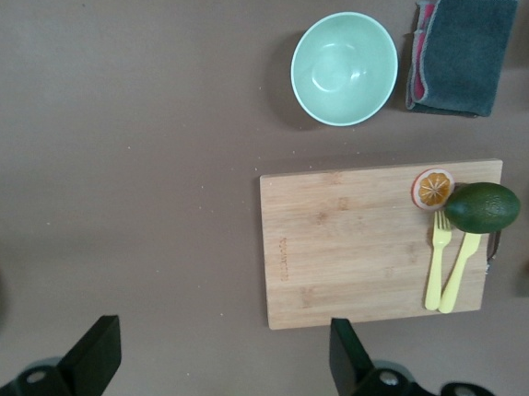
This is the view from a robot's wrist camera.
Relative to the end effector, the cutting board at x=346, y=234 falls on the right.
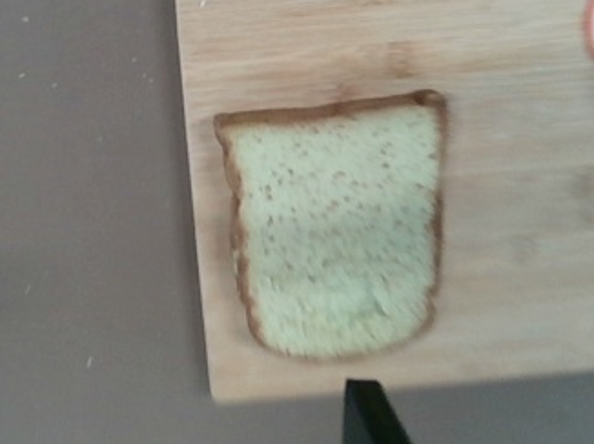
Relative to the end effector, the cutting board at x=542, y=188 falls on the right.
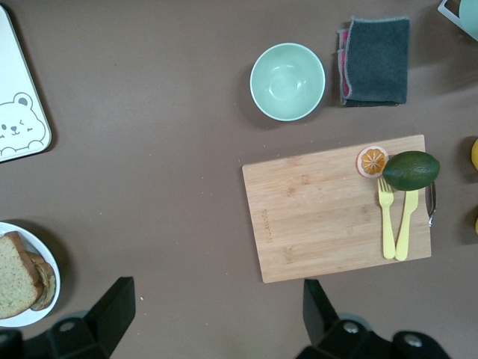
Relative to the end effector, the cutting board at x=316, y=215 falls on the right.
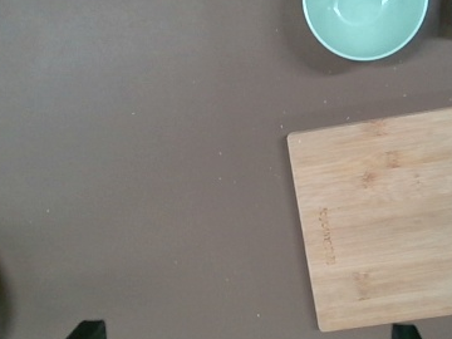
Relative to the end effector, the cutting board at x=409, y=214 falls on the right.
